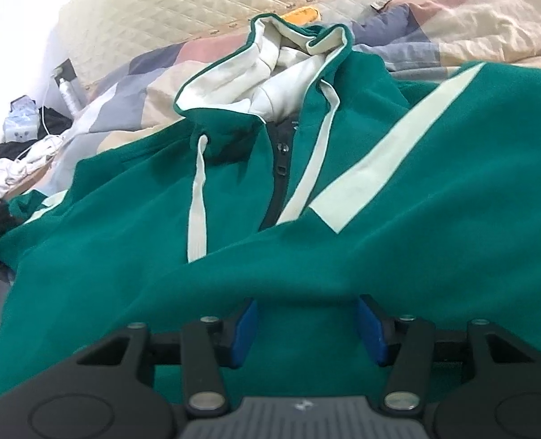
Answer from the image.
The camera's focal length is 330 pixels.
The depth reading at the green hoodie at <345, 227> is 18 cm.
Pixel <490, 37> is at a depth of 38 cm.
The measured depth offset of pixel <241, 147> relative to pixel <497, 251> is 21 cm.
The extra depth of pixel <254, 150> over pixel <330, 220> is 13 cm.
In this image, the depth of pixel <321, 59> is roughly 39 cm.
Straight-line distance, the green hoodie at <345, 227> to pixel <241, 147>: 18 cm.
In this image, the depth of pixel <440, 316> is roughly 12 cm.
